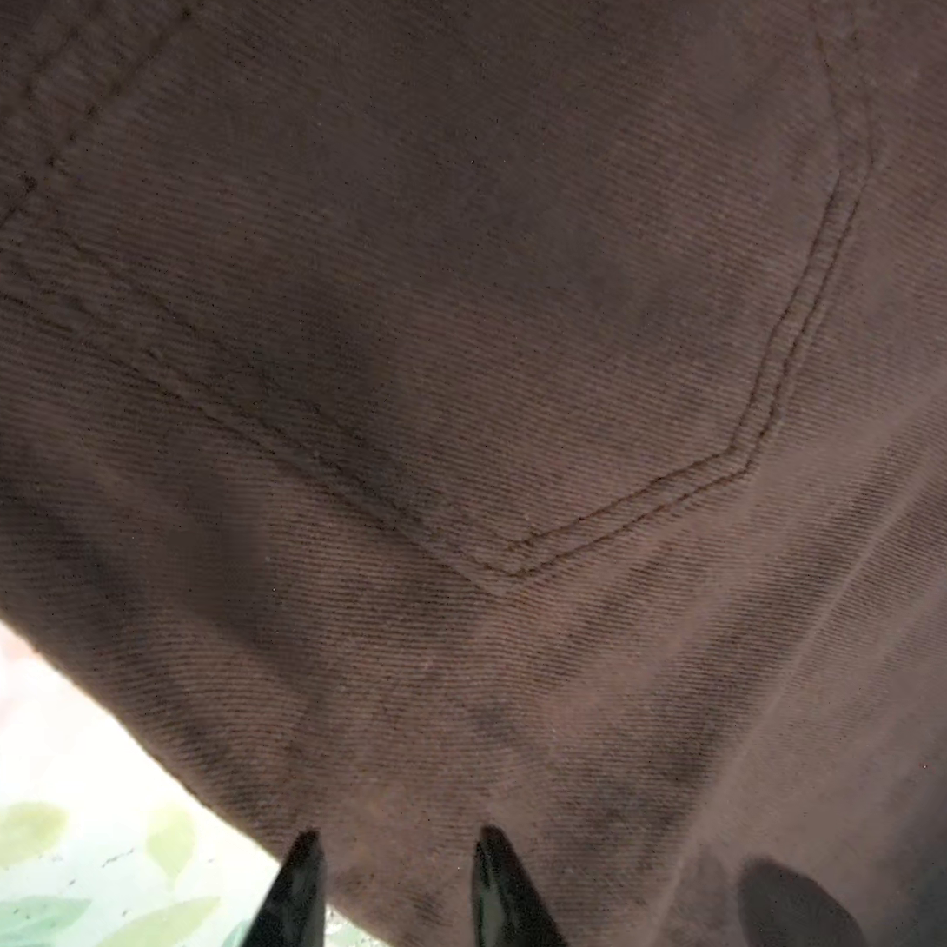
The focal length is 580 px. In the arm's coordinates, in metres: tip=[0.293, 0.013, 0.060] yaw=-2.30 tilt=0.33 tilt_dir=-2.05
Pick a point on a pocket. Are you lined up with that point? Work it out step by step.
Pocket: pixel (444, 203)
Where the gripper would land: (350, 714)
Error right in the picture ~ 0.019 m
Error up in the picture ~ 0.088 m
Picture right, in the arm's axes = (cos(yaw), sin(yaw)) = (cos(-2.30), sin(-2.30)) = (-0.666, -0.746)
Picture up, in the arm's axes = (-sin(yaw), cos(yaw)) = (0.746, -0.666)
Move = error right * picture right + error up * picture up = 0.019 * (-0.666, -0.746) + 0.088 * (0.746, -0.666) = (0.053, -0.073) m
New position = tip + move = (0.293, 0.013) + (0.053, -0.073) = (0.346, -0.060) m
Length of the move = sqrt(0.053**2 + (-0.073)**2) = 0.090 m
Lined up (within 0.02 m)? 0.090 >= 0.02, so no
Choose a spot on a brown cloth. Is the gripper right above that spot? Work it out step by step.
Brown cloth: pixel (484, 355)
Where the gripper would land: (350, 714)
Error right in the picture ~ 0.027 m
Error up in the picture ~ 0.066 m
Picture right, in the arm's axes = (cos(yaw), sin(yaw)) = (cos(-2.30), sin(-2.30)) = (-0.666, -0.746)
Picture up, in the arm's axes = (-sin(yaw), cos(yaw)) = (0.746, -0.666)
Move = error right * picture right + error up * picture up = 0.027 * (-0.666, -0.746) + 0.066 * (0.746, -0.666) = (0.031, -0.064) m
New position = tip + move = (0.293, 0.013) + (0.031, -0.064) = (0.324, -0.051) m
Length of the move = sqrt(0.031**2 + (-0.064)**2) = 0.071 m
Lined up (within 0.02 m)? 0.071 >= 0.02, so no
